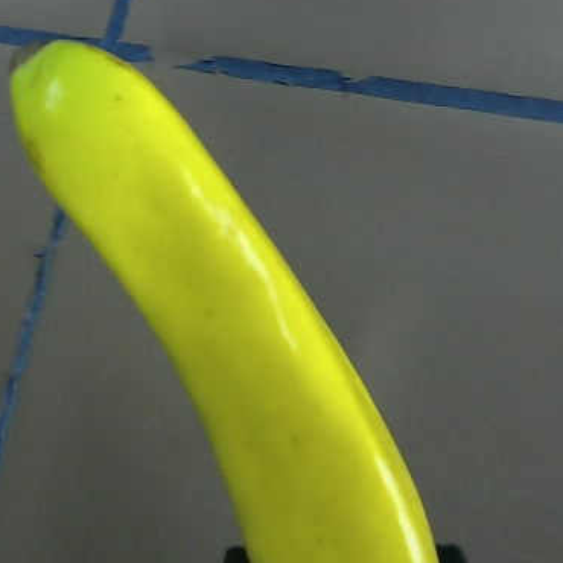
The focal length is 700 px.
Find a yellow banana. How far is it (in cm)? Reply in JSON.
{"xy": [318, 483], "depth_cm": 12.6}
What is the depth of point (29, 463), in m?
0.335
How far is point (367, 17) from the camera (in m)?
0.339
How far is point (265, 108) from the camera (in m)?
0.342
